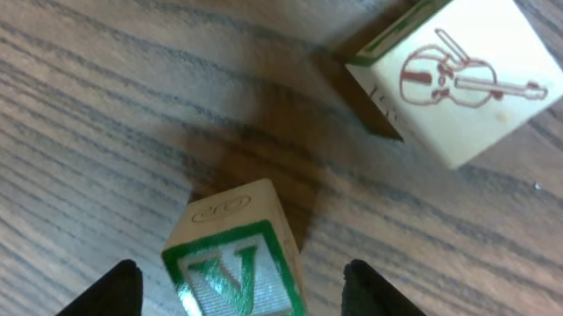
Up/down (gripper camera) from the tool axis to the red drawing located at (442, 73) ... up
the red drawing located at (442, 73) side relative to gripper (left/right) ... right
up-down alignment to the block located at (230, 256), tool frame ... up by 0.8 centimeters
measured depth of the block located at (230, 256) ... 9.2 centimeters
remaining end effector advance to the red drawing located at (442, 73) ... 0.6 centimeters
